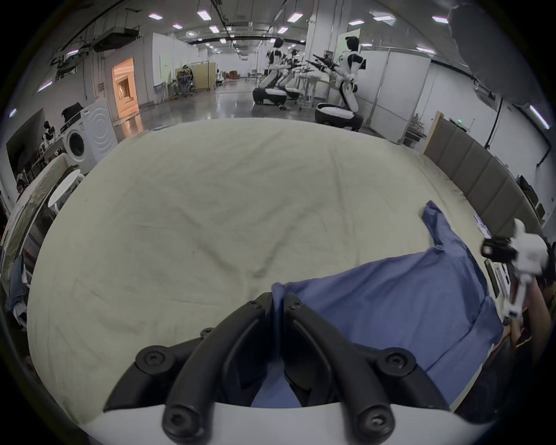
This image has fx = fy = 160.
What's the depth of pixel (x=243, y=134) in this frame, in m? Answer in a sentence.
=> From where the picture was taken, pixel (x=243, y=134) is about 0.519 m away.
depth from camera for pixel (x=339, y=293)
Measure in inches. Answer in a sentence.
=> Looking through the camera, pixel (x=339, y=293) is about 6.4 in away.
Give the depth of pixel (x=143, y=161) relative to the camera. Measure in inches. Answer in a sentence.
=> The camera is separated from pixel (x=143, y=161) by 15.2 in.
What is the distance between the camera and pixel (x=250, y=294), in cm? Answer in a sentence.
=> Pixel (x=250, y=294) is at a depth of 19.4 cm.
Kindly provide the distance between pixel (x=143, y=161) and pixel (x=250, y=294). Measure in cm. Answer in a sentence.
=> Pixel (x=143, y=161) and pixel (x=250, y=294) are 52.7 cm apart.
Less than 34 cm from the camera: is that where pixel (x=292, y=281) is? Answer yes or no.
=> Yes
